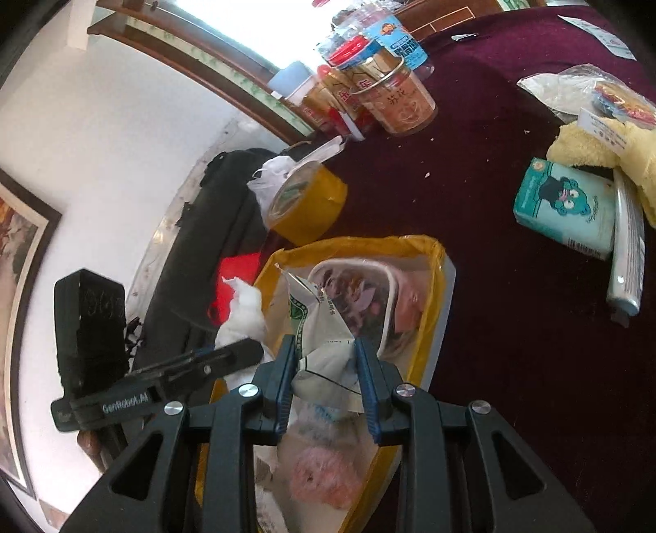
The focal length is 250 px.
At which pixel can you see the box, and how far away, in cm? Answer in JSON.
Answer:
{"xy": [435, 287], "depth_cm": 13.3}

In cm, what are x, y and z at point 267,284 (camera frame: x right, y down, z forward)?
(-6.4, 1.0, 26.8)

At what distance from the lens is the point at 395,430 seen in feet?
0.21

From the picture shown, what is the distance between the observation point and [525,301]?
0.12 m

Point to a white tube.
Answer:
(627, 254)

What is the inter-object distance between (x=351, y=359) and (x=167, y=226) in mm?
1404

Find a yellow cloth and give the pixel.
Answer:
(600, 148)

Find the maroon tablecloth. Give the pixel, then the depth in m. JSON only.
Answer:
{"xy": [513, 328], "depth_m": 0.115}

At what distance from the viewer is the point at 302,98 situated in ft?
1.08

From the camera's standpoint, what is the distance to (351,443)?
133 millimetres

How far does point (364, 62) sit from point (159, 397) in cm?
33.8

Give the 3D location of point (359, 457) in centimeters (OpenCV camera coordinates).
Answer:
(2.0, 11.1, 12.4)

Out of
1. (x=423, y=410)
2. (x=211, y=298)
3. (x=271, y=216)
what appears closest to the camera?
(x=423, y=410)

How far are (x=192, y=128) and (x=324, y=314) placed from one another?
1628 millimetres

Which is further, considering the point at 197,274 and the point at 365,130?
the point at 197,274

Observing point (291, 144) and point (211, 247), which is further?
point (291, 144)

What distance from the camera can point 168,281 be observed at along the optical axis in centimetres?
103.1

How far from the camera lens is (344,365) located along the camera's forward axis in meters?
0.12

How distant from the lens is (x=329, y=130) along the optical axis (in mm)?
378

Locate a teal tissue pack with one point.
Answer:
(570,205)

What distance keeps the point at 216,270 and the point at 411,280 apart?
3.634ft

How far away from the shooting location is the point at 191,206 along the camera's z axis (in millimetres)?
1195
